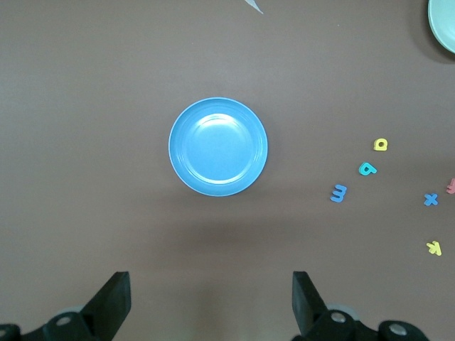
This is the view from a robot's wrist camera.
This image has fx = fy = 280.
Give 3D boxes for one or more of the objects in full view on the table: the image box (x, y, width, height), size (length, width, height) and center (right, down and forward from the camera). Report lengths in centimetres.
1. blue plate: [168, 97, 100, 99], [19.2, 19.1, 2.1], [-1.9, -4.7, 56.3] cm

